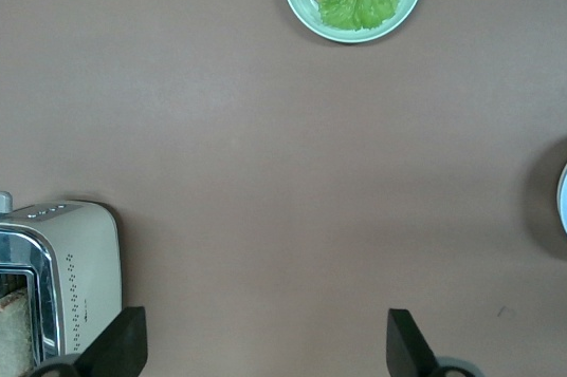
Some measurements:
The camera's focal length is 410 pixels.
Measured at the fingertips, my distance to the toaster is 42 centimetres.
